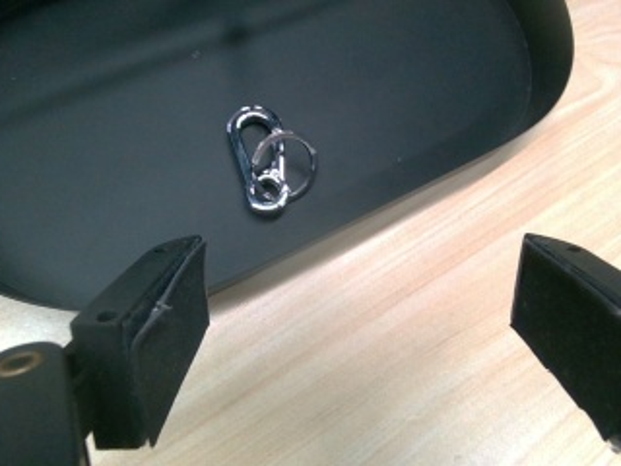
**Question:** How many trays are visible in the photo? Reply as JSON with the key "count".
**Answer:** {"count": 1}

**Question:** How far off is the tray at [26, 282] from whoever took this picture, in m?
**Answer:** About 0.155 meters

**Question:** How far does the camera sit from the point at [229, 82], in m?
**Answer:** About 0.192 meters

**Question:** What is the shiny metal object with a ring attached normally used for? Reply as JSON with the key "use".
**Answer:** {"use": "clipping or holding things together, such as keys"}

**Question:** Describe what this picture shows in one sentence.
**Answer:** A silver metal clip with a ring lies in a dark, round-cornered tray on a light wooden surface, with the black fingers of a gripper in the foreground.

